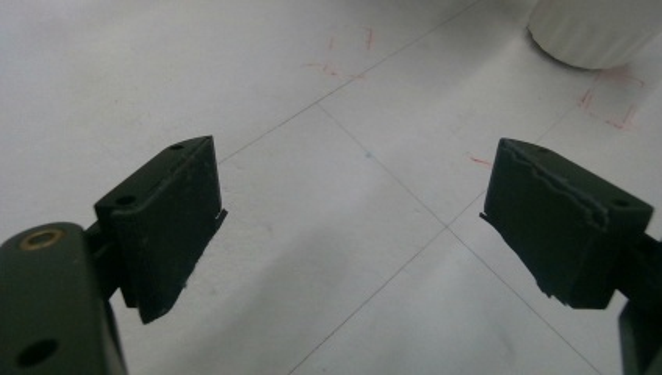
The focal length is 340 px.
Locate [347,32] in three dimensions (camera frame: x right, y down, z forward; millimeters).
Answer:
(10, -97, 210)

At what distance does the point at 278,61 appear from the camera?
19.7cm

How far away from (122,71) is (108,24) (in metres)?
0.044

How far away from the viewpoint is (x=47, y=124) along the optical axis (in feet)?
0.558

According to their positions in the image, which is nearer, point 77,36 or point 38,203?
point 38,203

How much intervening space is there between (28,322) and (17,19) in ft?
0.815

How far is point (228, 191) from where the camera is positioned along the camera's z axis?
156 millimetres

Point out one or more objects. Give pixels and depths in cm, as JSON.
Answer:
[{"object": "cup", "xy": [594, 30], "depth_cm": 17.5}]

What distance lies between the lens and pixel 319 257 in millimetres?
143

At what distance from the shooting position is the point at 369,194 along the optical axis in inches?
6.22

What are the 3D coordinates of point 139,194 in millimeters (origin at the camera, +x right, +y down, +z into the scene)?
(-39, 1, 68)

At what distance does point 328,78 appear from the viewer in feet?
0.627

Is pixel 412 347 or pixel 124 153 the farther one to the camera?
pixel 124 153

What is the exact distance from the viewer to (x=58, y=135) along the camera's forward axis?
0.167 metres

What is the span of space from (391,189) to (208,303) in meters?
0.092

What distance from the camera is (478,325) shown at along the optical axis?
132 millimetres

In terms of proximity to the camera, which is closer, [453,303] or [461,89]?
[453,303]

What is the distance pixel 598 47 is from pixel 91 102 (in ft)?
0.892
